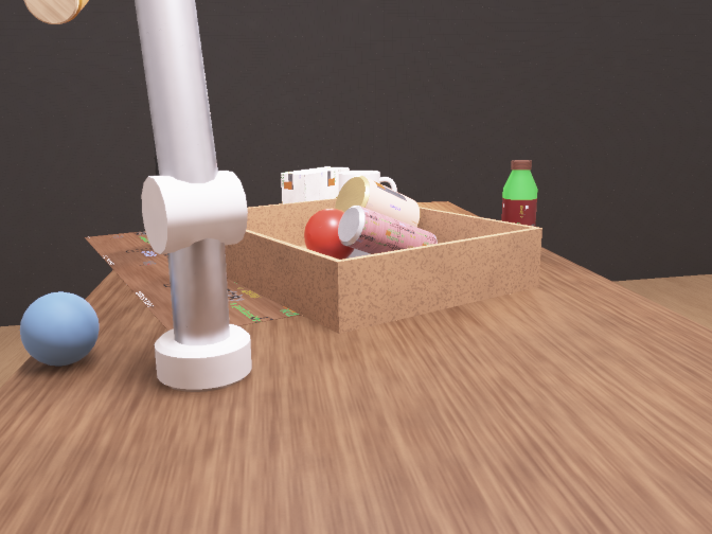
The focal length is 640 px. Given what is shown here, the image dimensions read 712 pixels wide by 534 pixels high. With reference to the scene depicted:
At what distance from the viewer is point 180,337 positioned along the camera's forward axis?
0.527m

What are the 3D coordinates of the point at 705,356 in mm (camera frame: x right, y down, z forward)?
(312, 80, 593)

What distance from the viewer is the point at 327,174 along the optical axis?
1.406 meters

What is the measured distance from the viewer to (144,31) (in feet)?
1.610

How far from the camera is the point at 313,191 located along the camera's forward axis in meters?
1.371

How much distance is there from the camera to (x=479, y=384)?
0.535 metres

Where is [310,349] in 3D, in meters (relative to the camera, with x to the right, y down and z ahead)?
(-0.043, 0.078, 0.614)

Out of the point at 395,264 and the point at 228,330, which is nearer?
the point at 228,330

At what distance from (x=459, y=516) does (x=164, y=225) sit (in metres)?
0.293

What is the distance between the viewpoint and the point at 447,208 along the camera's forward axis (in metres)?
1.473

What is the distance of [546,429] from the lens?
0.460 metres

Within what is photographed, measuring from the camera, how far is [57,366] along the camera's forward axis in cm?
57.4

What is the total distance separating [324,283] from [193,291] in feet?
0.588

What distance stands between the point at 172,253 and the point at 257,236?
269 millimetres

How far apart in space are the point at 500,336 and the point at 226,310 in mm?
277

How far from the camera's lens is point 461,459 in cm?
42.1

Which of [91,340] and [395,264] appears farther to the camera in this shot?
[395,264]

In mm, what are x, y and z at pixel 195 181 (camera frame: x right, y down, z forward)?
(-126, -67, 498)

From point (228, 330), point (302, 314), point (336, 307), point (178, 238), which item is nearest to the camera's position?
point (178, 238)

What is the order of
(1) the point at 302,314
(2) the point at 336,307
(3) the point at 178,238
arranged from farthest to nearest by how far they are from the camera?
1. (1) the point at 302,314
2. (2) the point at 336,307
3. (3) the point at 178,238

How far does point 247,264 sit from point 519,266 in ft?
1.107

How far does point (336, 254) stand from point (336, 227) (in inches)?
1.47

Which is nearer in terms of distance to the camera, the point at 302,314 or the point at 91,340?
the point at 91,340
